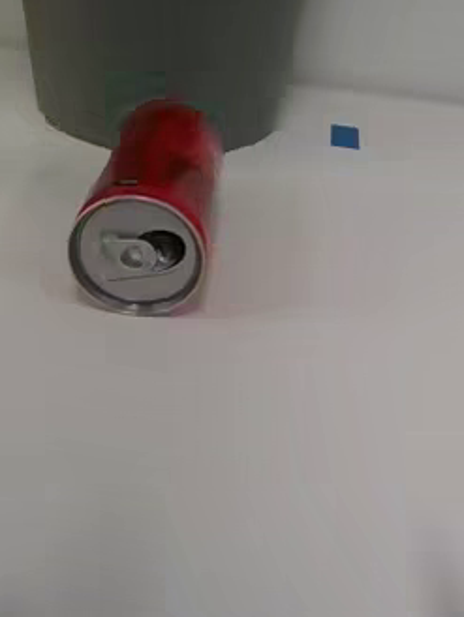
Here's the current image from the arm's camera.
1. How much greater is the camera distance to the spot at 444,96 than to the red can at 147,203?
299 millimetres.
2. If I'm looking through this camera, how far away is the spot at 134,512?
218 millimetres.
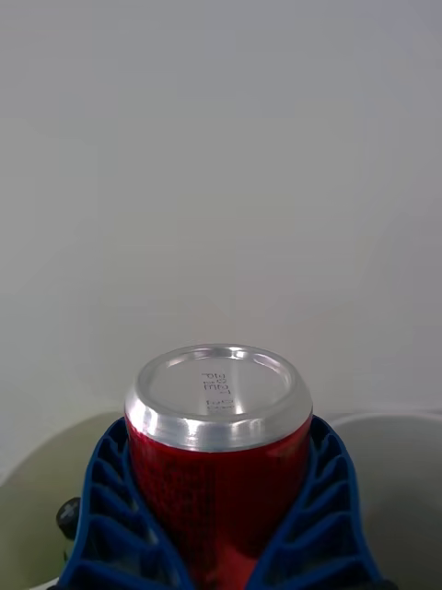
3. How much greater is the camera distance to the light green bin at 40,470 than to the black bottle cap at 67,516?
83 millimetres.
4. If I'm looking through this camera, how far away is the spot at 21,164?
385 millimetres.
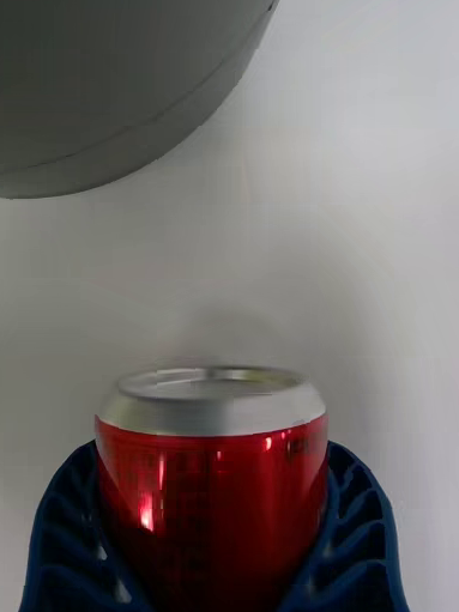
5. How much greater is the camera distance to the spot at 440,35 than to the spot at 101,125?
52 millimetres.
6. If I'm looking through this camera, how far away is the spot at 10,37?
58 millimetres.
